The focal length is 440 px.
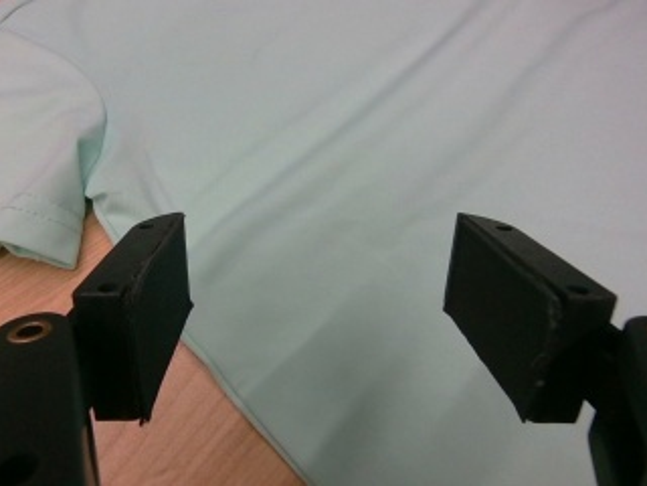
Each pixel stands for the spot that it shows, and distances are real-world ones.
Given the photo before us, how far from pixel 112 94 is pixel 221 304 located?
0.120 m

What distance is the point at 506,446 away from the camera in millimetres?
127

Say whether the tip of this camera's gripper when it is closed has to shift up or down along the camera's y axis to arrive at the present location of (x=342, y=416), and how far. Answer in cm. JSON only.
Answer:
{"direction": "down", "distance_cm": 4.9}

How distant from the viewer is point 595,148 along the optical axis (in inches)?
7.01

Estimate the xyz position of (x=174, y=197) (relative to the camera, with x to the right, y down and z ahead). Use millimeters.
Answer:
(-58, -18, 166)

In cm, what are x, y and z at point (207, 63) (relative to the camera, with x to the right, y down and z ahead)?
(-5.5, -8.5, 20.3)

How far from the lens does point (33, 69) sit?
0.203 metres

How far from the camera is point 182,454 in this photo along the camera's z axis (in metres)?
0.124

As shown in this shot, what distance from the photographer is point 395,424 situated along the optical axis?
0.130 metres

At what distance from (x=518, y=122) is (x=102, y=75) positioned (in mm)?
188

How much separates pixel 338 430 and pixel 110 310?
8.4 centimetres

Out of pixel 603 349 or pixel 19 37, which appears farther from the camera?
pixel 19 37

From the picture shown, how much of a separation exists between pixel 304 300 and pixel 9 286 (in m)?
0.107

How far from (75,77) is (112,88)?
0.022 m

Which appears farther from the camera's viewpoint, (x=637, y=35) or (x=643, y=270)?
(x=637, y=35)

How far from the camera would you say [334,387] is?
0.134 metres

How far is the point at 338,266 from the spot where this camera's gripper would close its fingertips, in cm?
4.2

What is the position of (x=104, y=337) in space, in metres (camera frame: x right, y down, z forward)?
(-0.036, 0.015, 0.069)

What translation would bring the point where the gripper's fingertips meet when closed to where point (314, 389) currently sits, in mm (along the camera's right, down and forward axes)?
(-2, 42, 21)

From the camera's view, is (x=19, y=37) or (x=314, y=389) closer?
(x=314, y=389)

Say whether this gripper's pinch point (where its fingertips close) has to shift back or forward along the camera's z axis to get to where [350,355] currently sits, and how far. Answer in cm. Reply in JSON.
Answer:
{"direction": "forward", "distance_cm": 2.7}

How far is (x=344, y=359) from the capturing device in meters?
0.138

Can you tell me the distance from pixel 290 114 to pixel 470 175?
3.03 inches

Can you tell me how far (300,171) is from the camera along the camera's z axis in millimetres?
173

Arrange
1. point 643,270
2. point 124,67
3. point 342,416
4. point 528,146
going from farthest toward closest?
point 124,67 → point 528,146 → point 643,270 → point 342,416

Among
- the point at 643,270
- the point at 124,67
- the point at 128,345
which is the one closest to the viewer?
the point at 128,345

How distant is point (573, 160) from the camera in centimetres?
17.5
